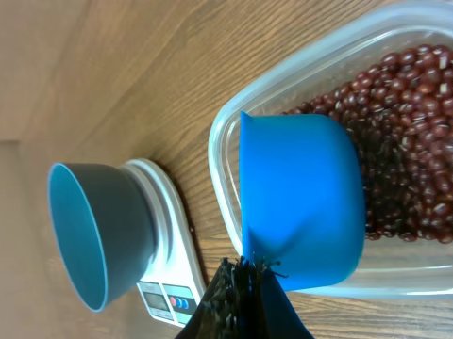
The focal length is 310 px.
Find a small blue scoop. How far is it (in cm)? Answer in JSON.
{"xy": [303, 196], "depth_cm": 11.8}
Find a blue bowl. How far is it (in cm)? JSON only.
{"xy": [99, 208], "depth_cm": 28.3}
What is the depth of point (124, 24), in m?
0.39
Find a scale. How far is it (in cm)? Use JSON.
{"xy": [171, 285], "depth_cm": 37.1}
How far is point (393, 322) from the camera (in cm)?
20.8
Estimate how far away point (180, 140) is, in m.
0.34
